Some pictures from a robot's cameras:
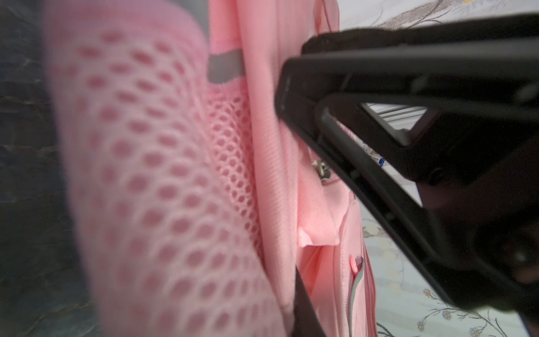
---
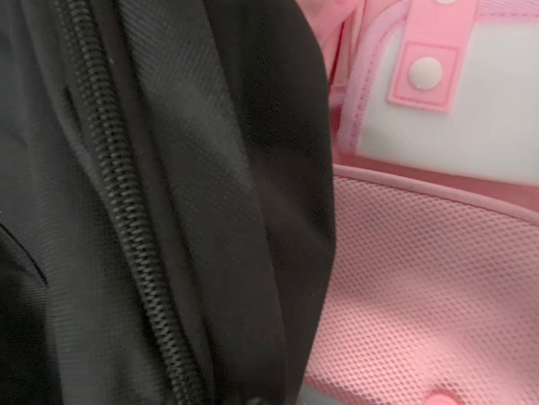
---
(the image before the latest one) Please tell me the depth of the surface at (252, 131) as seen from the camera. Approx. 6.5 centimetres
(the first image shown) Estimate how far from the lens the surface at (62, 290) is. Approx. 9.2 centimetres
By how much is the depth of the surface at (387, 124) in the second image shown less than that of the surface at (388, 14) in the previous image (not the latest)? 26.1 centimetres
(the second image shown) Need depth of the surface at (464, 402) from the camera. Approx. 14.2 centimetres
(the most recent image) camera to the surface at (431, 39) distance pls Approx. 15.6 centimetres
